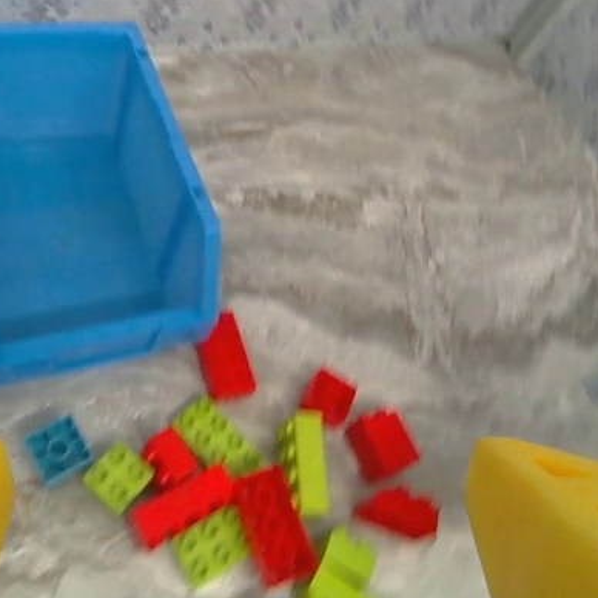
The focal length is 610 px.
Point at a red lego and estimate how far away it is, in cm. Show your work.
Position in the image: (227, 370)
Edges: (200, 365), (246, 349)
Apparent size = √((246 − 200)² + (365 − 349)²) = 49 px
Real size ≈ 3.5 cm
Depth = focal length × real size / apparent size = 610 × 3.5 / 49 = 43.6 cm
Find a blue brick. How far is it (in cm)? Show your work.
Position in the image: (59, 450)
Edges: (36, 463), (84, 438)
Apparent size = √((84 − 36)² + (463 − 438)²) = 54 px
Real size ≈ 3.2 cm
Depth = focal length × real size / apparent size = 610 × 3.2 / 54 = 36.1 cm
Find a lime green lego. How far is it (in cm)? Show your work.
Position in the image: (117, 478)
Edges: (98, 498), (138, 455)
Apparent size = √((138 − 98)² + (498 − 455)²) = 59 px
Real size ≈ 3.4 cm
Depth = focal length × real size / apparent size = 610 × 3.4 / 59 = 35.2 cm
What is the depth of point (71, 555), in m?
0.36
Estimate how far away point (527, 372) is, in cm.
52.2
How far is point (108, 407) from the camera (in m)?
0.41
